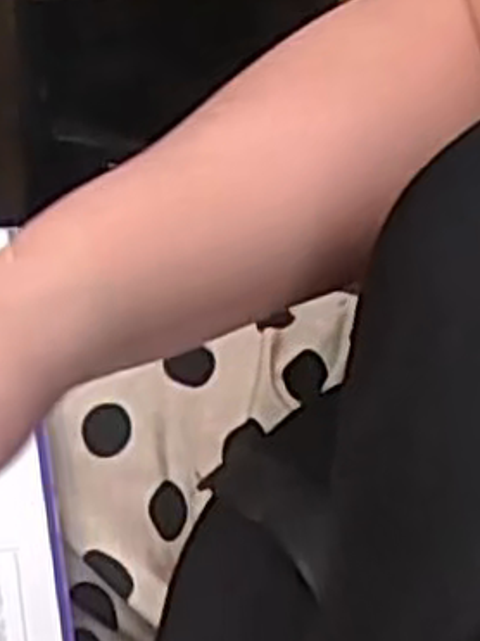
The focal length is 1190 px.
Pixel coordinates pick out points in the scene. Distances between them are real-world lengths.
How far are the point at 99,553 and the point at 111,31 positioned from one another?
1.829 feet

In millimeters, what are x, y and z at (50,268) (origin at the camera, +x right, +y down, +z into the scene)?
(-49, -13, 304)

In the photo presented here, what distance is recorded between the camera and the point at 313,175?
348 millimetres

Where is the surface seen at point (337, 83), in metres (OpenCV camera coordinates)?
(0.030, -0.073, 0.367)

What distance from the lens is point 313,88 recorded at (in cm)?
36.5

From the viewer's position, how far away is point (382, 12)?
39.3 cm

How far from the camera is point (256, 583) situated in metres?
0.39

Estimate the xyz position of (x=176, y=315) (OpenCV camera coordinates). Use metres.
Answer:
(-0.018, -0.002, 0.335)

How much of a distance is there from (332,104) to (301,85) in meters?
0.01

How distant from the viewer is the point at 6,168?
43.00 inches

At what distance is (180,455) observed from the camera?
554mm

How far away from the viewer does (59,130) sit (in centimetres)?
107.3

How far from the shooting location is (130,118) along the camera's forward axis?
3.562 feet

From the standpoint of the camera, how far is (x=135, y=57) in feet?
3.33
